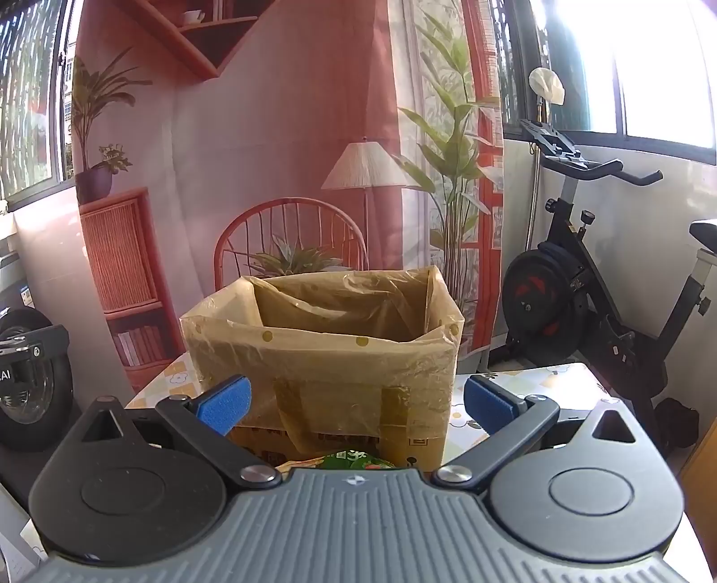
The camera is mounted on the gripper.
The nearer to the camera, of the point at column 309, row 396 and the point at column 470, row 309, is the point at column 309, row 396.
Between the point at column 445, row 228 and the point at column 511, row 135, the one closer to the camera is the point at column 445, row 228.
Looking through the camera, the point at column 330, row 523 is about 4.4 centimetres away.
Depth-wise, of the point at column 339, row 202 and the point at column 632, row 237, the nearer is the point at column 339, row 202.
